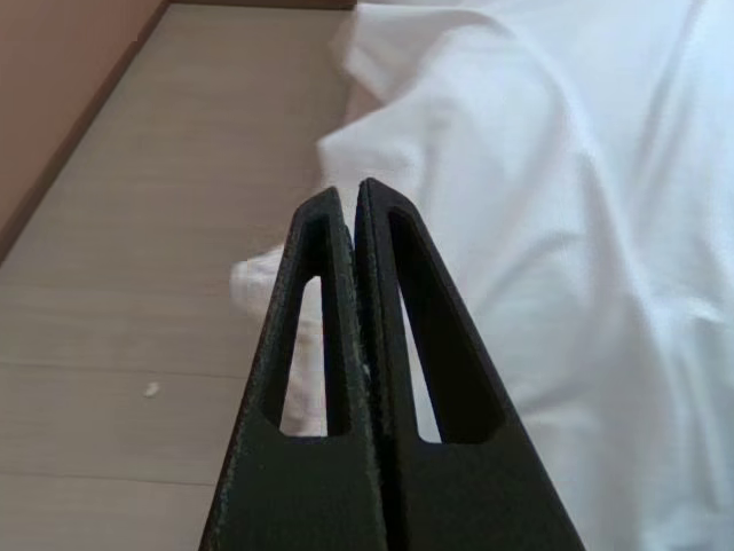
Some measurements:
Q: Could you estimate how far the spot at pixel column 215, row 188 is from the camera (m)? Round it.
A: Somewhere near 1.56 m.
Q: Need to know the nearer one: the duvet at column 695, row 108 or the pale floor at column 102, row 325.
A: Looks like the duvet.
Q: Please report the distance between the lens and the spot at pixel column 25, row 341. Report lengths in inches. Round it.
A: About 44 in from the camera.
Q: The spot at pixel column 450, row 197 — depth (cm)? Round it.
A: 59 cm.
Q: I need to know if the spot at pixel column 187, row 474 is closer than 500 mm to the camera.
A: no
